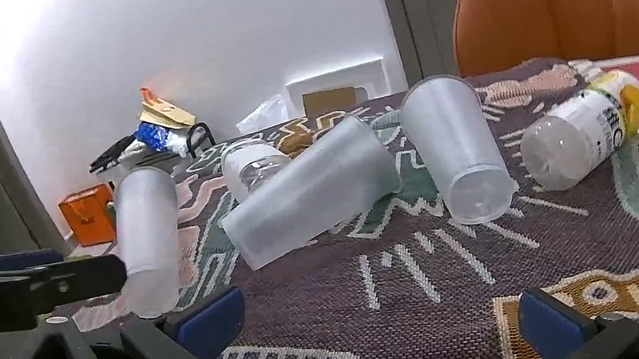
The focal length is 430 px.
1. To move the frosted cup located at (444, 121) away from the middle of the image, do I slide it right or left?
right
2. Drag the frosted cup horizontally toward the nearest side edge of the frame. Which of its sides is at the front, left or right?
right
